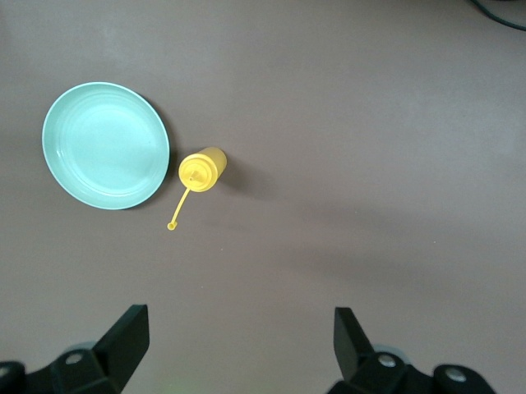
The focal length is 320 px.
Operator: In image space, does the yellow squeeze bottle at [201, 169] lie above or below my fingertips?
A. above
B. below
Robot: A. above
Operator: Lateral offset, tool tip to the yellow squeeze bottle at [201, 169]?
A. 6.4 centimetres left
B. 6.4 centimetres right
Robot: A. 6.4 centimetres left
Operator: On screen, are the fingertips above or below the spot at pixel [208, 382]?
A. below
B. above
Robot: B. above
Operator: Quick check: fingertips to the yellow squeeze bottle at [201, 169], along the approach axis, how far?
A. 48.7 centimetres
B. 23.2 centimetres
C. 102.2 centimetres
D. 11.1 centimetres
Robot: B. 23.2 centimetres
